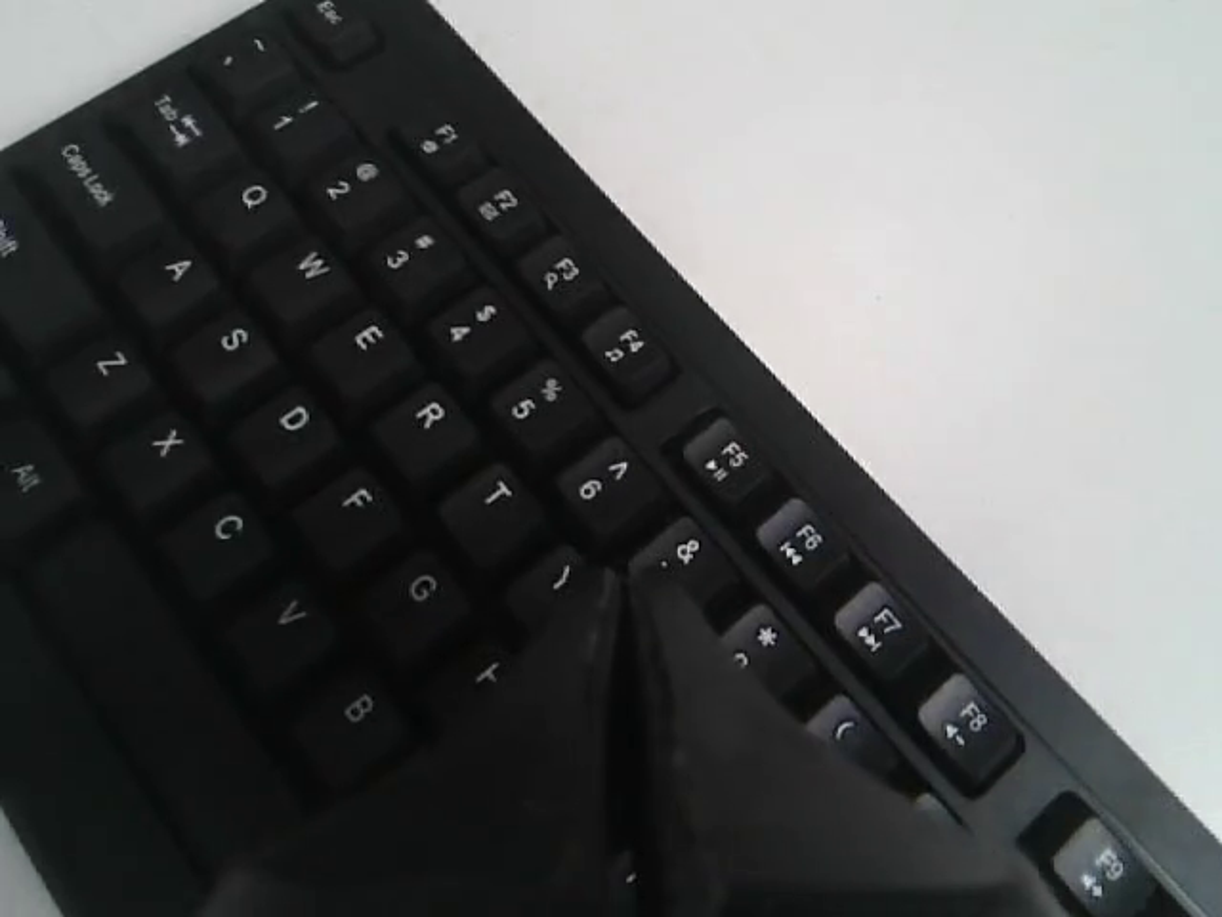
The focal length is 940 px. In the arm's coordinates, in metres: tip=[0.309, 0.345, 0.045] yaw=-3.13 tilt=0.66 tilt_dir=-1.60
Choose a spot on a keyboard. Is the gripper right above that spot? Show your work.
Keyboard: pixel (354, 377)
Spot straight below the gripper: (606, 690)
Gap right in the image ~ -0.046 m
Gap up in the image ~ 0.054 m
Image right, in the arm's axes = (cos(yaw), sin(yaw)) = (cos(-3.13), sin(-3.13)) = (-1.000, -0.012)
Image up, in the arm's axes = (-sin(yaw), cos(yaw)) = (0.012, -1.000)
Move = gap right * image right + gap up * image up = -0.046 * (-1.000, -0.012) + 0.054 * (0.012, -1.000) = (0.047, -0.053) m
Goal = tip + move = (0.309, 0.345) + (0.047, -0.053) = (0.356, 0.292) m
Distance to move = sqrt(0.047**2 + (-0.053)**2) = 0.071 m
Lined up (within 0.02 m)? 0.071 >= 0.02, so no
